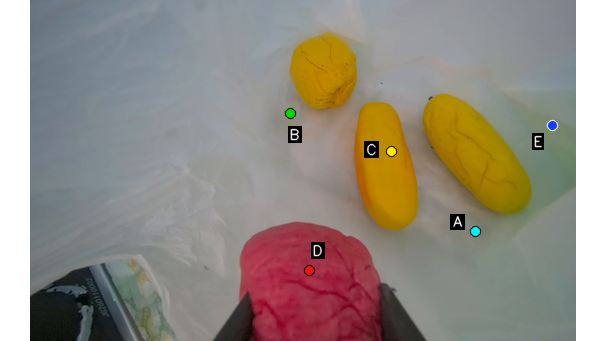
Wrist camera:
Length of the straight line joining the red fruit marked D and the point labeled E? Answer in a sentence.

In the real scene, the red fruit marked D and the point labeled E are separated by 0.319 meters, point to point.

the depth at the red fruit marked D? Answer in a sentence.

The depth of the red fruit marked D is 0.078 meters.

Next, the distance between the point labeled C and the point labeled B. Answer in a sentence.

The straight-line distance between the point labeled C and the point labeled B is 0.134 meters.

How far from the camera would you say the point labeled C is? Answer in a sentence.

The point labeled C sits 0.196 meters from the camera.

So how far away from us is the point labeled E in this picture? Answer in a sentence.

The camera sees the point labeled E at a depth of 0.226 meters.

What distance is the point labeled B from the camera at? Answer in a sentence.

The photo places the point labeled B at a depth of 0.276 meters.

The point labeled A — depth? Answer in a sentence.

The scene depth at the point labeled A is 0.202 meters.

